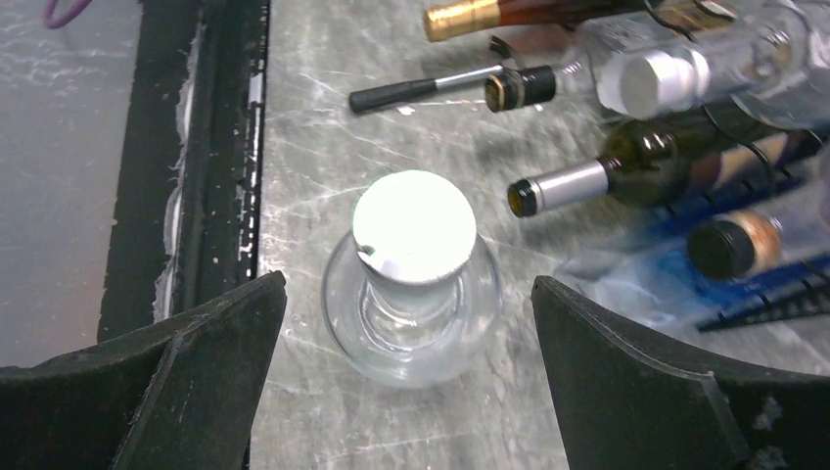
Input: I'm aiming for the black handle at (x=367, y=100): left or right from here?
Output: Left.
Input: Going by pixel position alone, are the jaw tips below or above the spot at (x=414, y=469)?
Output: Above.
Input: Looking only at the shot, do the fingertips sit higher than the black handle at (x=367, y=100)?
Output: No.
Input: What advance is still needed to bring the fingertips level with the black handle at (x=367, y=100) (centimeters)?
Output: 25.8 centimeters.
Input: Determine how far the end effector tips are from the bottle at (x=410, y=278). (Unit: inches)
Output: 1.7 inches.
